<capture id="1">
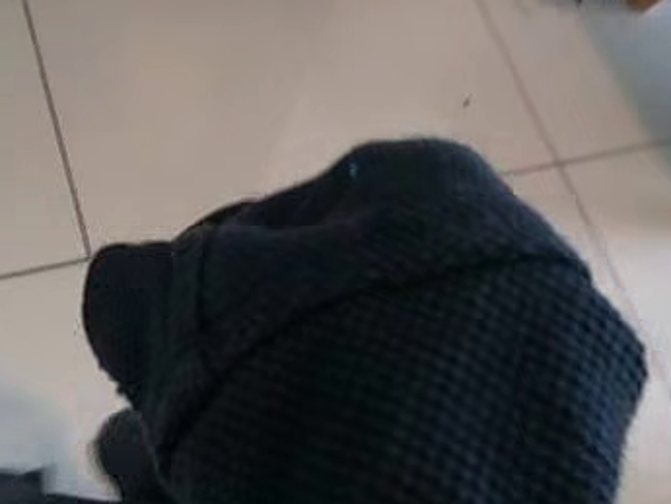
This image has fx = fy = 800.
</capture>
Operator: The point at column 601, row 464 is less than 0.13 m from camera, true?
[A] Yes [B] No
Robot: A
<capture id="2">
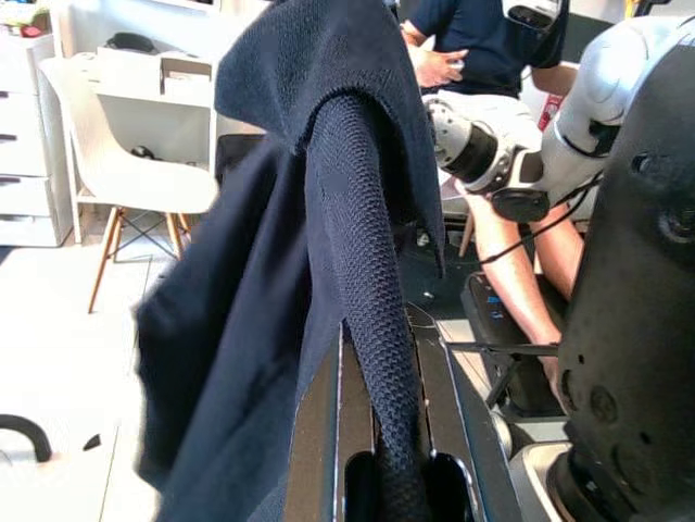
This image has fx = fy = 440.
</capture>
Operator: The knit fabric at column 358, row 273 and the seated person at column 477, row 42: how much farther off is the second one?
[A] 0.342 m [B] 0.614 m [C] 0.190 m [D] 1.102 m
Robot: D
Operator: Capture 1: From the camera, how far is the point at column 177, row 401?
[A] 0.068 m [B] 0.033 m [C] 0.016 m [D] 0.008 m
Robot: A
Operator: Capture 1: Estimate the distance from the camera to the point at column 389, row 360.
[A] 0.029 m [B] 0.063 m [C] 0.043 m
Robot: B
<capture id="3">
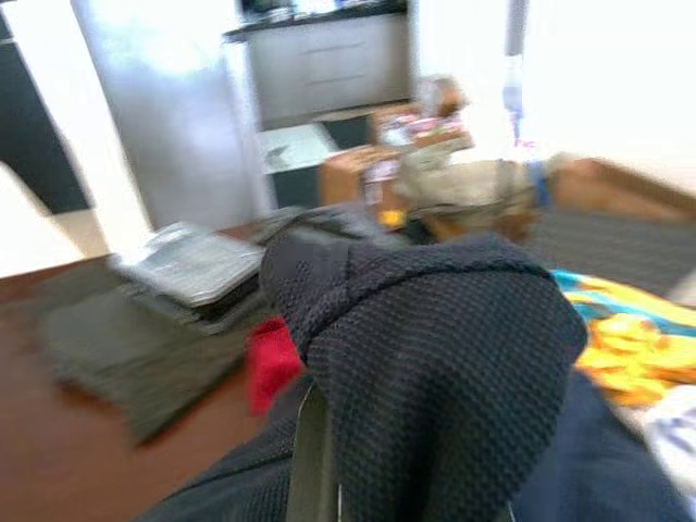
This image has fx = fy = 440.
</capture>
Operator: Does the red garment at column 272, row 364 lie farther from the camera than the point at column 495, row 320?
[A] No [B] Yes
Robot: B
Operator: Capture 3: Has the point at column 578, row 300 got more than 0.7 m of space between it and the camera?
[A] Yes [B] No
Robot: B
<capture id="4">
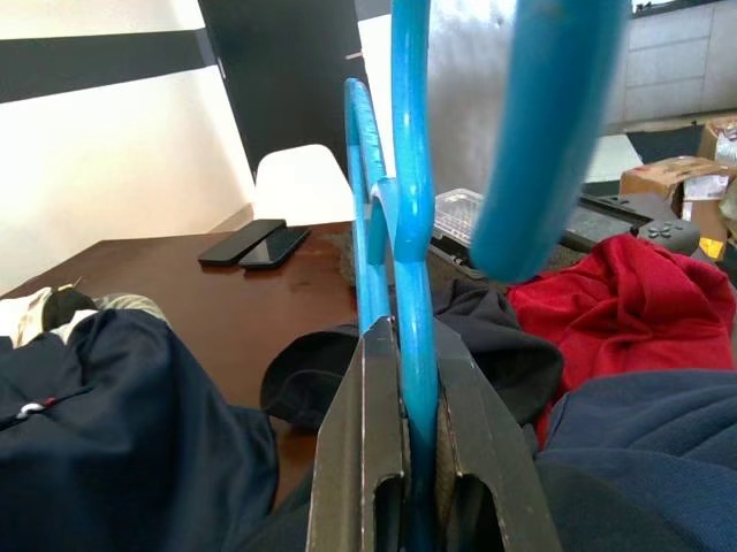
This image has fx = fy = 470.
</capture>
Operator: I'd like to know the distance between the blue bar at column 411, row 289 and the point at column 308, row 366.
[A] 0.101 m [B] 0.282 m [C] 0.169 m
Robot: B
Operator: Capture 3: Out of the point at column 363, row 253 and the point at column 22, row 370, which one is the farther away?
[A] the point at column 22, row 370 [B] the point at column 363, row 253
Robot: A
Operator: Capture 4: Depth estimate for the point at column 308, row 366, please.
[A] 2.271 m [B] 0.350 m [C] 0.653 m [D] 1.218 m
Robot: B
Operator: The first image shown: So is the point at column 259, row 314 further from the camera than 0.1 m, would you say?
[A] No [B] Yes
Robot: A
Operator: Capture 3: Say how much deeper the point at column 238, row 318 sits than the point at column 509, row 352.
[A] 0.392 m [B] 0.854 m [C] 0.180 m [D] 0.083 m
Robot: A
